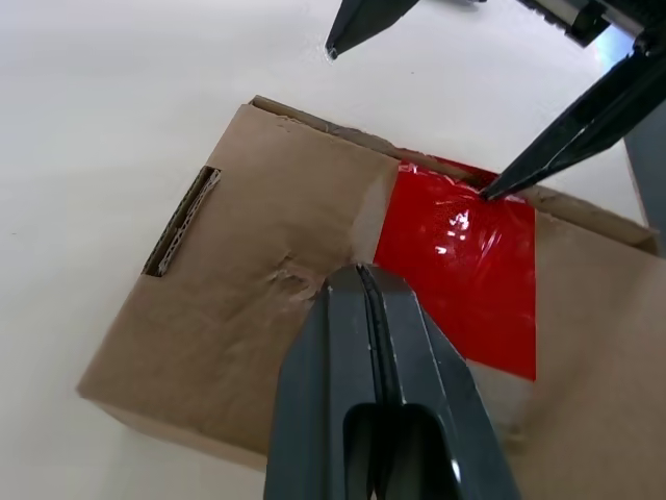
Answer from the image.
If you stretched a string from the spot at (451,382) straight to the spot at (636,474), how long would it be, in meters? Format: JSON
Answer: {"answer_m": 0.068}
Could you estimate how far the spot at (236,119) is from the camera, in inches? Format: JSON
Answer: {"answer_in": 4.8}
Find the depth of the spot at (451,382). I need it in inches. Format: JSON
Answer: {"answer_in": 2.4}
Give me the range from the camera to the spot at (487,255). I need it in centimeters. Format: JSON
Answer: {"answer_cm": 11.5}
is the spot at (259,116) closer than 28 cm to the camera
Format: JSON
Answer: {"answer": true}
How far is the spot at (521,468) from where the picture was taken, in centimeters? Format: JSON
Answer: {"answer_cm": 8.8}
